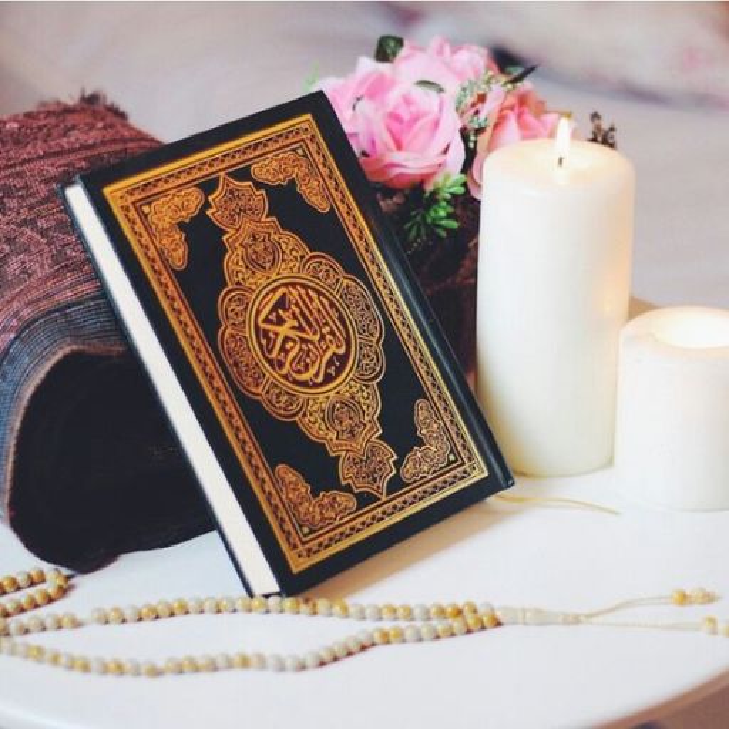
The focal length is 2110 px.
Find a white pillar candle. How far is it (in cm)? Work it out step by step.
Pixel: (554, 299)
Edges: (548, 473), (563, 128)
Span in the image = √((563 − 548)² + (473 − 128)²) = 345 px
Physical span ≈ 15.2 cm
Distance = focal length × physical span ÷ span in the image = 2110 × 15.2 ÷ 345 = 93.0 cm
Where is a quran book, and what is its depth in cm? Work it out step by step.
Pixel: (286, 341)
Edges: (184, 140), (393, 541)
Span in the image = √((393 − 184)² + (541 − 140)²) = 452 px
Physical span ≈ 19.2 cm
Distance = focal length × physical span ÷ span in the image = 2110 × 19.2 ÷ 452 = 89.6 cm
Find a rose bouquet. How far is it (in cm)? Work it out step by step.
Pixel: (436, 155)
Edges: (425, 47), (464, 366)
Span in the image = √((464 − 425)² + (366 − 47)²) = 321 px
Physical span ≈ 15.3 cm
Distance = focal length × physical span ÷ span in the image = 2110 × 15.3 ÷ 321 = 100.6 cm
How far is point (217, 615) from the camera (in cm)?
87.0
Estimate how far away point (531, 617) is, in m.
0.856
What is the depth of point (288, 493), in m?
0.878
